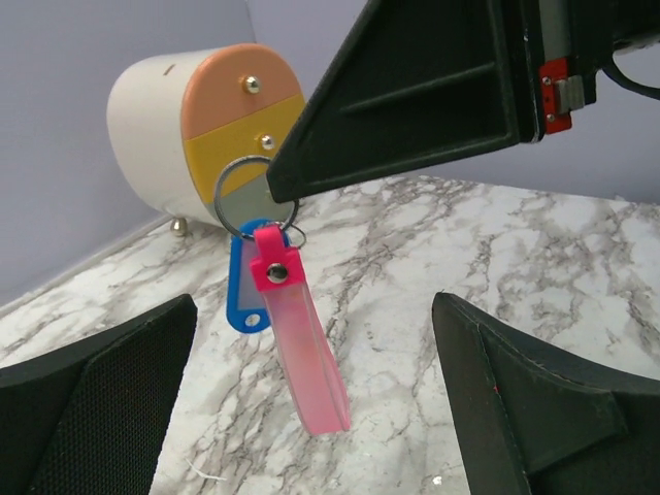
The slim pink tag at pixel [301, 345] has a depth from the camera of 16.0 cm.
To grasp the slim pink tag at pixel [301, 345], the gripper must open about 1.8 cm.
